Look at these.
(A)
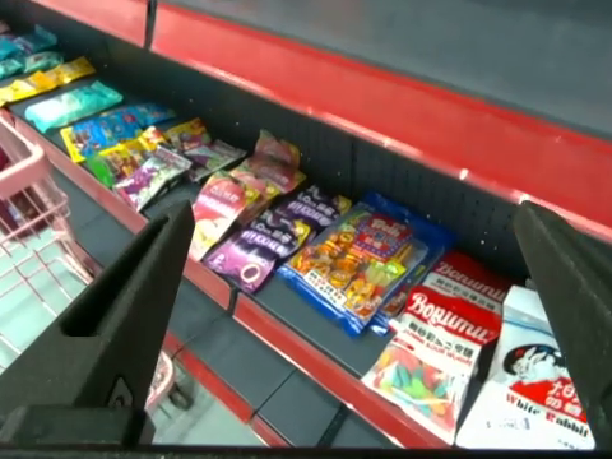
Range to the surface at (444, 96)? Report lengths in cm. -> 22.2 centimeters
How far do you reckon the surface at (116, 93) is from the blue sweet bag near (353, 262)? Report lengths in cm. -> 84.5 centimeters
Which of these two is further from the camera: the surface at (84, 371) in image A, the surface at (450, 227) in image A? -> the surface at (450, 227) in image A
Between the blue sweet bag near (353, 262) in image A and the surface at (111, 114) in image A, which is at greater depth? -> the surface at (111, 114) in image A
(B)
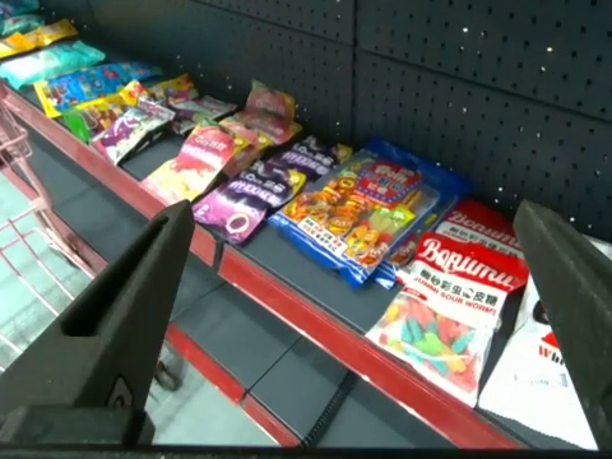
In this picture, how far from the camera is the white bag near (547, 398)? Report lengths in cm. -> 38.9 centimeters
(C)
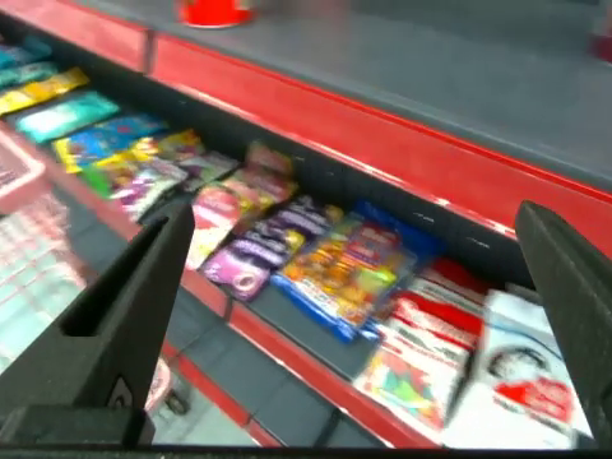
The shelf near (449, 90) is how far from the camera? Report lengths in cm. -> 28.1 centimeters
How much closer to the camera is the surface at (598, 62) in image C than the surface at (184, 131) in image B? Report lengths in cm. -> 46.9 centimeters
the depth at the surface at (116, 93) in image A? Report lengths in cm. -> 111.8 centimeters
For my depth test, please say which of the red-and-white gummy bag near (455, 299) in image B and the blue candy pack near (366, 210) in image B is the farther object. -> the blue candy pack
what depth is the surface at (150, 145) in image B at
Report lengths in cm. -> 77.0 centimeters
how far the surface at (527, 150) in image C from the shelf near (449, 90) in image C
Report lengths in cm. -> 8.3 centimeters
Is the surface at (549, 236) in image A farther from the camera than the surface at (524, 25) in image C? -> no
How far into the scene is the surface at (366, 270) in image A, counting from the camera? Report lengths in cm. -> 63.1 centimeters
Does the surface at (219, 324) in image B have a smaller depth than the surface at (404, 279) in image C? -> no
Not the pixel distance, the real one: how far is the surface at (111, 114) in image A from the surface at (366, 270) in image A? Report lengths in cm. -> 73.6 centimeters
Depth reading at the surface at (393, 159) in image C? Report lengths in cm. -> 26.0 centimeters
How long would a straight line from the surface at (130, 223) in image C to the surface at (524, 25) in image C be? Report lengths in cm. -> 71.3 centimeters
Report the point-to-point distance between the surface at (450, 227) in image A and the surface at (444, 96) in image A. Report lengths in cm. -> 49.6 centimeters
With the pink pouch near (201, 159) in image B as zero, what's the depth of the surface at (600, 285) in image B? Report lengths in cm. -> -58.7 centimeters
